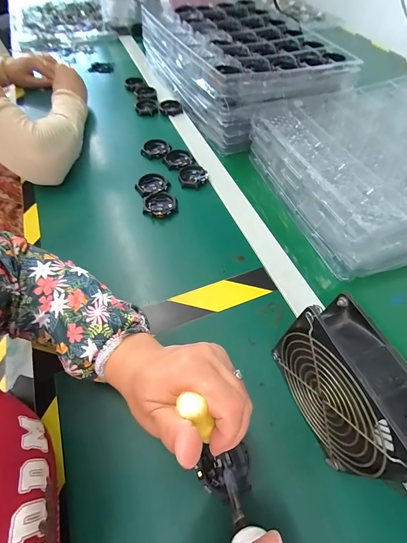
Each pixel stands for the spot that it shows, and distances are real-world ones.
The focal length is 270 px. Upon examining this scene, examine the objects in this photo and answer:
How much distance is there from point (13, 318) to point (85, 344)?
88 mm

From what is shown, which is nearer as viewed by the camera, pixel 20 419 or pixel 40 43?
pixel 20 419

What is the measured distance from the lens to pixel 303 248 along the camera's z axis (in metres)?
0.43

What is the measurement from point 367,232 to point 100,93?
78.0 centimetres

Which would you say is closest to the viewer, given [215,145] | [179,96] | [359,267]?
[359,267]

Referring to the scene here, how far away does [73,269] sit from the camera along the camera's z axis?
10.86 inches

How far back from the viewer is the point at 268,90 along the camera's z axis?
1.520 ft

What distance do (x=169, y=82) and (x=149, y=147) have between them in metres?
0.23

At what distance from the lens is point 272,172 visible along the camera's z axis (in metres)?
0.45

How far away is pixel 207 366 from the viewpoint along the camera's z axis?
172 mm

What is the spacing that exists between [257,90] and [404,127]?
0.870 feet

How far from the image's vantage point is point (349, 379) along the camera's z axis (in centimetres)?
18.3

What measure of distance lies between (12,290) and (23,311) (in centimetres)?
2.2

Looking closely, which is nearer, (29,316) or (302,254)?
(29,316)

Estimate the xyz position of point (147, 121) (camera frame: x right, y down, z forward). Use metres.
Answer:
(-0.130, -0.348, 0.614)

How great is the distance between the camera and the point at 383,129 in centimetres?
45.7

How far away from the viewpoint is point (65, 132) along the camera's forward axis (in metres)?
0.45

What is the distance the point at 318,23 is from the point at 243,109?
1.02 m

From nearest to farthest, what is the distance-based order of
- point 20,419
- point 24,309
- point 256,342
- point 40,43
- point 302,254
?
point 20,419
point 24,309
point 256,342
point 302,254
point 40,43

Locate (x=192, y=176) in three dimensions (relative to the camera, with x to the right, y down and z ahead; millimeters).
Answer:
(-20, -168, 471)

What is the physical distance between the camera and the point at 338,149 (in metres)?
0.43

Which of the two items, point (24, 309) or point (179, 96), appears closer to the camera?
point (24, 309)

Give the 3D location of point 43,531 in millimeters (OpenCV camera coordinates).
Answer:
(-106, 172, 175)
